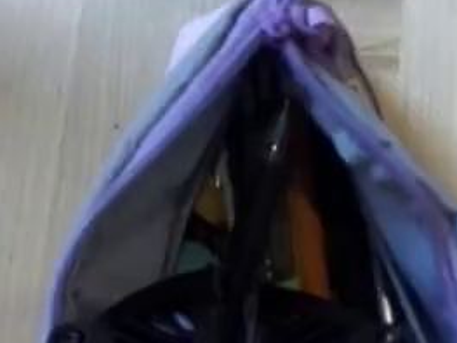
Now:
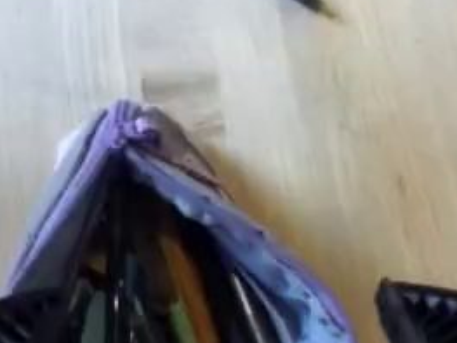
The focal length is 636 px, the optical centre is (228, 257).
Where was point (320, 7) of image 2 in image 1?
out of view
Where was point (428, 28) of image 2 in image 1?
out of view
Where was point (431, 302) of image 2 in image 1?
on the gripper
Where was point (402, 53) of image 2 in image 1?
out of view
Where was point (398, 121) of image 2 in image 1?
out of view
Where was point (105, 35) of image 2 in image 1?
out of view
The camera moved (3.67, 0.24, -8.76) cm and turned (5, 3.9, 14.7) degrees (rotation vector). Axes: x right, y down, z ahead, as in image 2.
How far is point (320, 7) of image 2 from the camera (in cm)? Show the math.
In image 1: out of view, so can't triangulate
Depth ~ 40.8 cm
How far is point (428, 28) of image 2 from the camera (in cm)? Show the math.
In image 1: out of view, so can't triangulate
Depth ~ 41.4 cm
